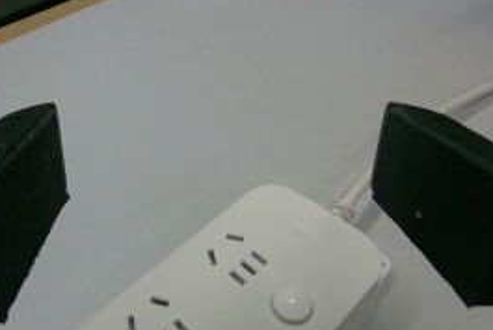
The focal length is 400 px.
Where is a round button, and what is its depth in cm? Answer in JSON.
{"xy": [293, 304], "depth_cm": 14.8}
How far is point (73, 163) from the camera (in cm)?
27.4
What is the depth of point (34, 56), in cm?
41.0
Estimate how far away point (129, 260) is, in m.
0.210
